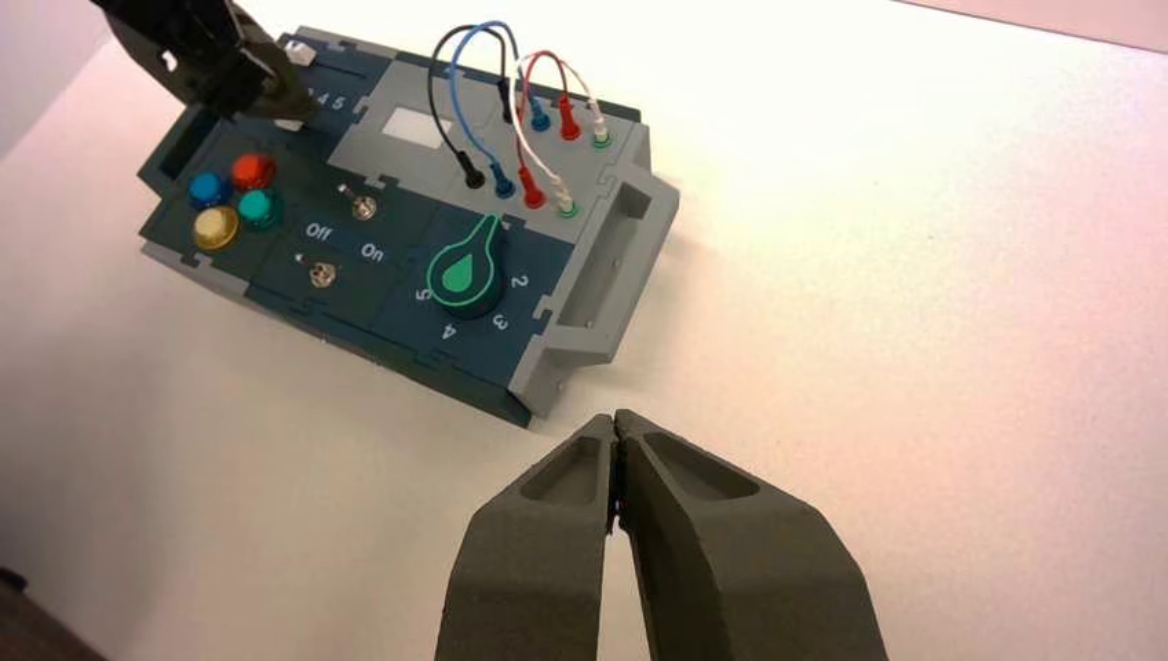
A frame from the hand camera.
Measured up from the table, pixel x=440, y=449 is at zero inches.
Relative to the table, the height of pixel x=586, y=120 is four inches.
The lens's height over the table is sixteen inches.
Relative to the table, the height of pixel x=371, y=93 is four inches.
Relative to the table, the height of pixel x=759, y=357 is zero inches.
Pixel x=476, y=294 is four inches above the table.
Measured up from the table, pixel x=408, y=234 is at four inches.
